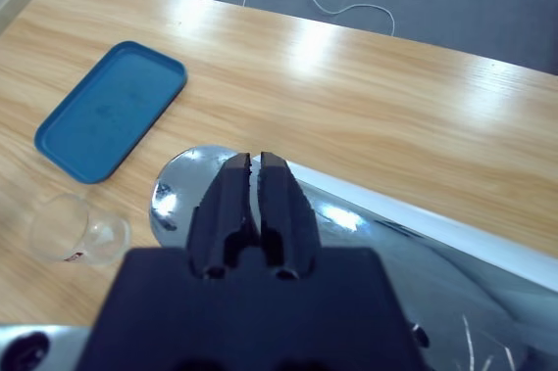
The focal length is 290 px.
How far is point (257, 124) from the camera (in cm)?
40.4
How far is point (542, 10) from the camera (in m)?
1.214
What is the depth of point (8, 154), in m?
0.470
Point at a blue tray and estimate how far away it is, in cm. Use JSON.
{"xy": [88, 135], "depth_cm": 45.0}
